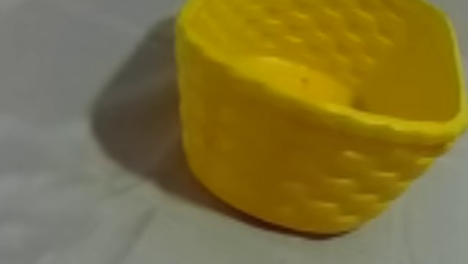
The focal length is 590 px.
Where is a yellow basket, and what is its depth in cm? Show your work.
Position in the image: (270, 139)
Opposite edges: (178, 19), (432, 160)
Apparent size = sqrt((432 - 178)^2 + (160 - 19)^2) = 291 px
Real size: about 17.1 cm
Distance from the camera = focal length * real size / apparent size = 590 * 17.1 / 291 = 34.7 cm
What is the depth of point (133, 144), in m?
0.41
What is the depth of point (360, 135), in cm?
31.8
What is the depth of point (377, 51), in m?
0.51
